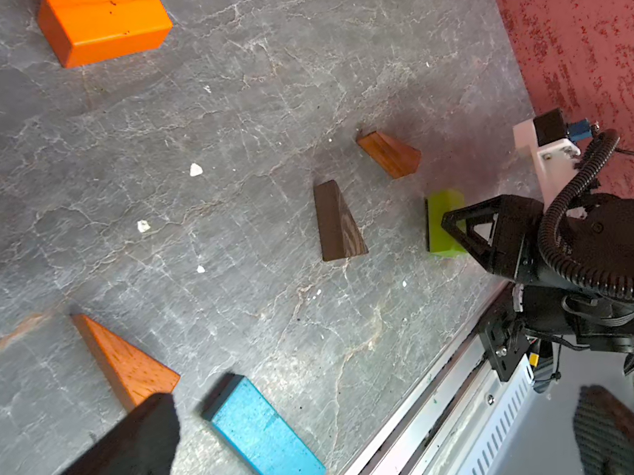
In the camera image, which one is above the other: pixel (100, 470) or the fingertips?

The fingertips

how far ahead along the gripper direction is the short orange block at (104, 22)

18.5 centimeters

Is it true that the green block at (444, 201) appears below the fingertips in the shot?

No

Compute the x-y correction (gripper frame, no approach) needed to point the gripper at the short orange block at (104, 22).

Left: 15.7 centimeters, up: 5.7 centimeters

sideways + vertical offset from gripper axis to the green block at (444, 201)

Right: 7.2 centimeters, down: 13.1 centimeters

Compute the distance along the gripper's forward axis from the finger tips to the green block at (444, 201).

31.6 centimeters

